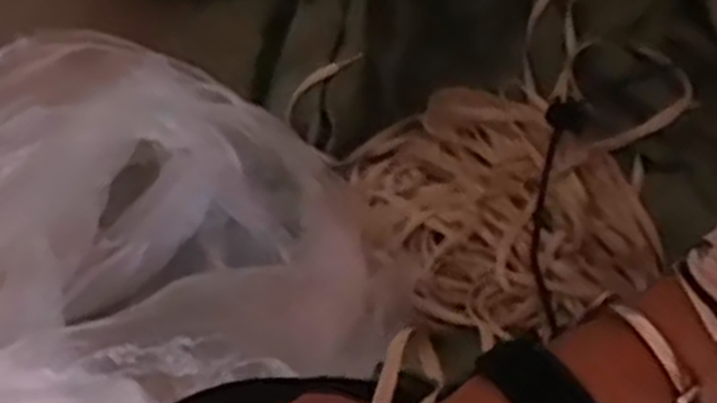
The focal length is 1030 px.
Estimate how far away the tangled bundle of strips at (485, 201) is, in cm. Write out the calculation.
Opposite edges: (437, 92), (573, 323)
Actual size ≈ 21.6 cm
Size in the image = sqrt((573 - 437)^2 + (323 - 92)^2) = 268 px
Distance = focal length * actual size / size in the image = 1030 * 21.6 / 268 = 83.0 cm
